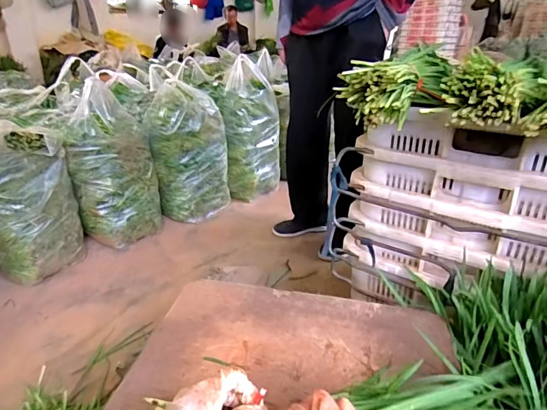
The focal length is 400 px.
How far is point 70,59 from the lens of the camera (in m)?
2.09

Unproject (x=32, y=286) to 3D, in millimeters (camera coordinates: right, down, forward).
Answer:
(-781, 264, 1232)

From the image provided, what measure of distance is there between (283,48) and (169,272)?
865mm

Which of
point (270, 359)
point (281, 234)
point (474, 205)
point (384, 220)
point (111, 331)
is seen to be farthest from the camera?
point (281, 234)

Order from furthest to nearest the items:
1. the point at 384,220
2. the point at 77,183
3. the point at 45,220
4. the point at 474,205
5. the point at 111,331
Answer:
the point at 77,183 > the point at 45,220 > the point at 111,331 > the point at 384,220 > the point at 474,205

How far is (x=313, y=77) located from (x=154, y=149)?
0.66 metres

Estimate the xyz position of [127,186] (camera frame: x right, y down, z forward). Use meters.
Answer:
(-0.544, -0.068, 1.439)

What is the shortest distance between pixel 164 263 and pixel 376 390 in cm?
109.7

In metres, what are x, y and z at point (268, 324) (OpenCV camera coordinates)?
(-0.008, 0.186, 0.617)

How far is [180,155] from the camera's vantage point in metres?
1.56

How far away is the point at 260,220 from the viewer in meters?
1.70

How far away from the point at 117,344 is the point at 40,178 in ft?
1.88

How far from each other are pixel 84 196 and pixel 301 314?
3.446ft

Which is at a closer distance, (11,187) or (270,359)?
(270,359)

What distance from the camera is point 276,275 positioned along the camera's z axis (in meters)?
1.18

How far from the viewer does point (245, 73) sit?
1.72 meters

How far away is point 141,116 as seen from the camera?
61.36 inches

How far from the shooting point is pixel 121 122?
1.38 meters

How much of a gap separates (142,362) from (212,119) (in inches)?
47.22

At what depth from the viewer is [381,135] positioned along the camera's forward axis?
76.1 cm

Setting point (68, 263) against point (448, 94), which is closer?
point (448, 94)

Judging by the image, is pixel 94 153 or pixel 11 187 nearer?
pixel 11 187

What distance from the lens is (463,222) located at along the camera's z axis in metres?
0.72
